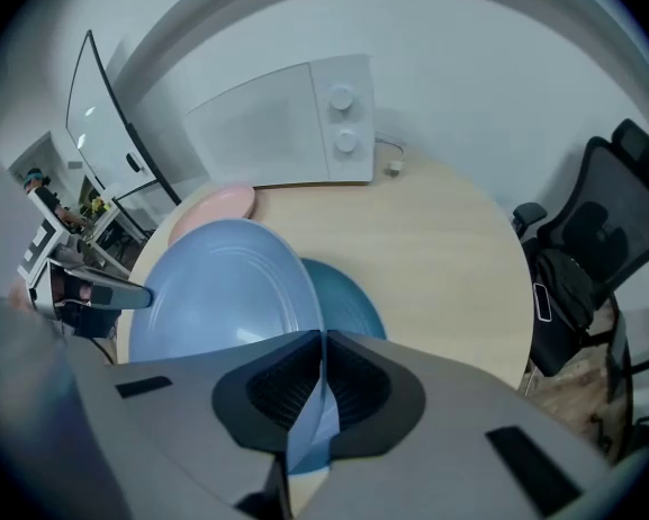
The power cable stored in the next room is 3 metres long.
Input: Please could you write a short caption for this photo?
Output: Gripper holding a plate at a table
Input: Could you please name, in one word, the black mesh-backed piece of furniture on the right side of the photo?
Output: Chair
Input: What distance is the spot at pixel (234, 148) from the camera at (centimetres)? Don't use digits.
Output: thirty-two centimetres
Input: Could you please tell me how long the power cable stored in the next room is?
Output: The power cable stored in the next room is 3 metres long.
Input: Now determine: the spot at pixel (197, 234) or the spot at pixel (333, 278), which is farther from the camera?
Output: the spot at pixel (333, 278)
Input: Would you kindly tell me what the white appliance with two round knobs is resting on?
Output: The white appliance is resting on the light wooden table.
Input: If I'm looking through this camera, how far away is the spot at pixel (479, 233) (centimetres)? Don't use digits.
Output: twenty-four centimetres
